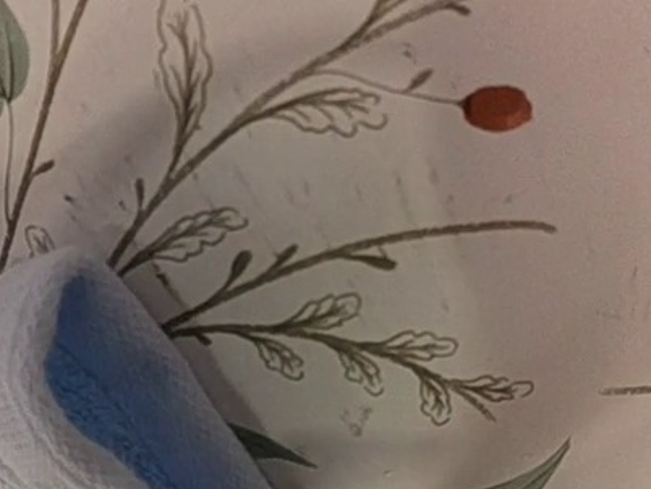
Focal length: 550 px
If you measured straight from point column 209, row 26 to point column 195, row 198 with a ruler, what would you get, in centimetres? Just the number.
2.2

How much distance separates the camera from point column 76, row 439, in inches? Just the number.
2.7

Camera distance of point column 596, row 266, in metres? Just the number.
0.066

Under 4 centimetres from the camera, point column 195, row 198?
no

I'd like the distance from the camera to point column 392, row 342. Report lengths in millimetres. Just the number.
73

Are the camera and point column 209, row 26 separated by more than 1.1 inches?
yes

